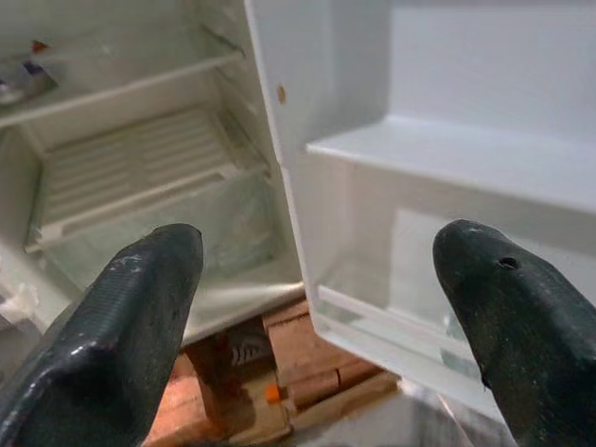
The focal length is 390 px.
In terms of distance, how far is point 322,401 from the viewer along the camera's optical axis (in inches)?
31.80

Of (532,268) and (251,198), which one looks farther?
(251,198)

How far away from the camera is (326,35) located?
13.76 inches

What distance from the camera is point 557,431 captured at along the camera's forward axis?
6.1 cm

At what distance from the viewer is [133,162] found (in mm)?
710

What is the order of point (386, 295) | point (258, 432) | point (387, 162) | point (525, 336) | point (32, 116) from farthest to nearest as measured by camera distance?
point (258, 432) > point (386, 295) > point (32, 116) > point (387, 162) > point (525, 336)

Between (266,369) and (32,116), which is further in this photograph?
(266,369)

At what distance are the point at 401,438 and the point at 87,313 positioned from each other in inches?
34.01

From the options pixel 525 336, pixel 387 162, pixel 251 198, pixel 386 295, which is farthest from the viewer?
pixel 251 198

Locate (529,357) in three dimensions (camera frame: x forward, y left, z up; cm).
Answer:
(6.7, -4.1, -2.4)

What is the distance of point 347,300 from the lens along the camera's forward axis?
52.7cm

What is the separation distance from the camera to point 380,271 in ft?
1.857

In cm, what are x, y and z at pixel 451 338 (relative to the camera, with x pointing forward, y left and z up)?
(48.7, -19.6, -14.7)

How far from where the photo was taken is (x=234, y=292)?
785 mm

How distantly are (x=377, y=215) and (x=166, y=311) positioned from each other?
435 millimetres

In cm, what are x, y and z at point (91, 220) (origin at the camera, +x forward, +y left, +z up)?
(62.1, 33.6, 0.4)

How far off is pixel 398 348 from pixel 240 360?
0.492 meters

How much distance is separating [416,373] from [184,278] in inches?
20.54

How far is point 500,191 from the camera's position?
287 mm

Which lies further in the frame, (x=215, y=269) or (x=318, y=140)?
(x=215, y=269)

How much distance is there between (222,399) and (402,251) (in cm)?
59.0

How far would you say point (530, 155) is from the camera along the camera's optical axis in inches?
11.70

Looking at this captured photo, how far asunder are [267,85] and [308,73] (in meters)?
0.049
